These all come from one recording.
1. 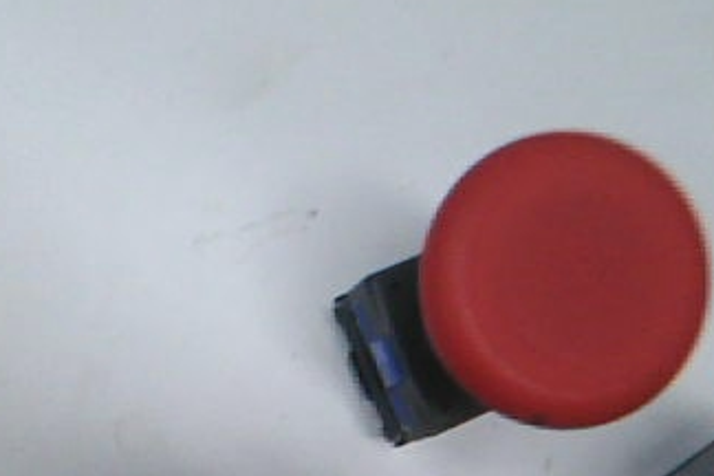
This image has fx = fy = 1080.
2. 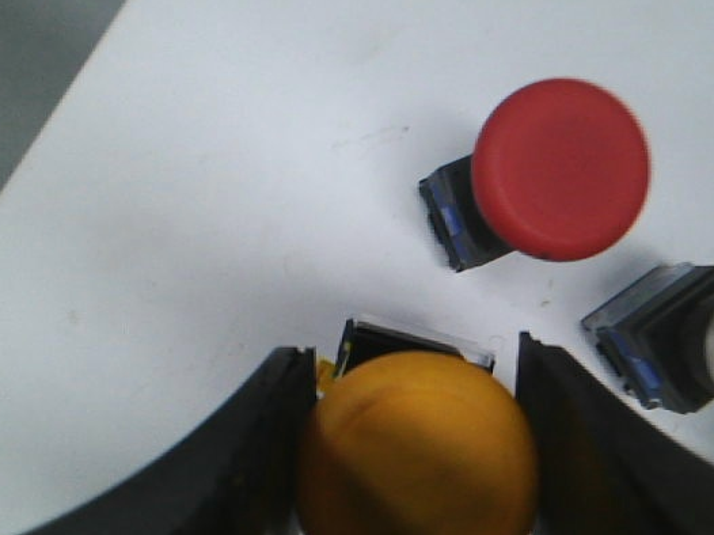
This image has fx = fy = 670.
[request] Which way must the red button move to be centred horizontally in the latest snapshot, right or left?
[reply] left
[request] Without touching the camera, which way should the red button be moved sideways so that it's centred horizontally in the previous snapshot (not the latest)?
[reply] left
